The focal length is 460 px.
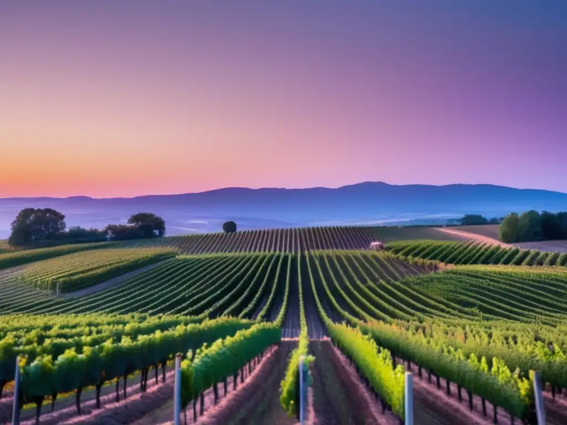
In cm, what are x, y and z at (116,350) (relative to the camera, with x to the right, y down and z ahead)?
(-455, 374, 1255)

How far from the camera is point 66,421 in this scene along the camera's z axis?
10.8 metres

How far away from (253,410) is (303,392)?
120 inches

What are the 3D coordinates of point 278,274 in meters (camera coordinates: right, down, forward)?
(-0.51, 6.72, 49.75)

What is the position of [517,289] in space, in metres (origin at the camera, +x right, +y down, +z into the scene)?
(18.98, 6.22, 37.44)

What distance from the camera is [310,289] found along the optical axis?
44.5 m

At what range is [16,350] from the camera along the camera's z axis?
41.1 ft

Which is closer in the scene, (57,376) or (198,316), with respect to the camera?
(57,376)

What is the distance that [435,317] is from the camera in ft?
97.0

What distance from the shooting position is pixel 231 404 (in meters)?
12.6

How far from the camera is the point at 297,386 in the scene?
10.3 m

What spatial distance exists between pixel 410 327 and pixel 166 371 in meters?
12.0

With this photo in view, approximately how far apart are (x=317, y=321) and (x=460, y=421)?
914 inches

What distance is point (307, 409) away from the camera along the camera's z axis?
11508 millimetres

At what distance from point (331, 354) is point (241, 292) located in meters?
21.9

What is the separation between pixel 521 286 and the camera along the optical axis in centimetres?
3806

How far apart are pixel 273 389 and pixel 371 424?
4152mm

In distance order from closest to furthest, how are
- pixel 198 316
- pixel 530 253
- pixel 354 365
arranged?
1. pixel 354 365
2. pixel 198 316
3. pixel 530 253

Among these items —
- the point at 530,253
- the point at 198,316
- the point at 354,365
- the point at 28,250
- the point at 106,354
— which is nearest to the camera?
the point at 106,354

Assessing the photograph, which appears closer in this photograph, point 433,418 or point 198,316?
point 433,418

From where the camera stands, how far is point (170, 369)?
17484 mm

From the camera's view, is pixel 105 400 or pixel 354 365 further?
pixel 354 365

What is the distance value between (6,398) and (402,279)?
124ft
